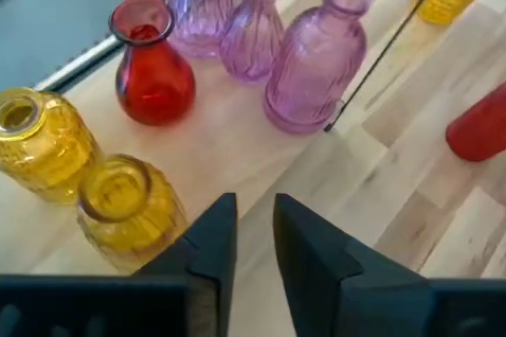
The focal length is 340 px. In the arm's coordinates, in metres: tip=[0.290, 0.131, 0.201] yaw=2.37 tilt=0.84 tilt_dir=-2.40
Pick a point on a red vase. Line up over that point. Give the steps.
Red vase: pixel (156, 77)
Going straight down, the gripper lands at: (226, 285)
Offset right in the image ≈ -0.058 m
Offset up in the image ≈ 0.134 m
Image right, in the arm's axes = (cos(yaw), sin(yaw)) = (cos(2.37), sin(2.37)) = (-0.717, 0.697)
Image up, in the arm's axes = (-sin(yaw), cos(yaw)) = (-0.697, -0.717)
Move = offset right × image right + offset up × image up = -0.058 × (-0.717, 0.697) + 0.134 × (-0.697, -0.717) = (-0.052, -0.137) m
Target = tip + move = (0.290, 0.131) + (-0.052, -0.137) = (0.238, -0.006) m
Distance to move = √((-0.052)² + (-0.137)²) = 0.147 m
Lined up already (within 0.02 m)? 0.147 ≥ 0.02, so no
